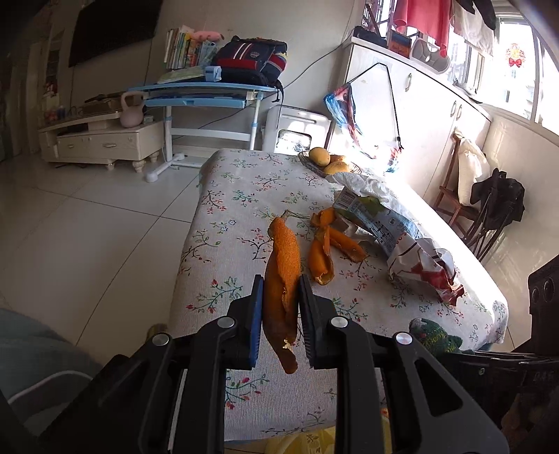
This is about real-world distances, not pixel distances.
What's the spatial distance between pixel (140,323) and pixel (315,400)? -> About 23.4 inches.
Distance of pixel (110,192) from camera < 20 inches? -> No.
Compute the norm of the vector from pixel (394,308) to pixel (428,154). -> About 53.7 inches.
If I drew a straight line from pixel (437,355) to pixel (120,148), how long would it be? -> About 63.1 inches.
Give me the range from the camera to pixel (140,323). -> About 19.3 inches.
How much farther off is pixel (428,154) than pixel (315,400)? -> About 38.7 inches.
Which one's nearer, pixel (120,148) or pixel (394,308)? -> Pixel (394,308).
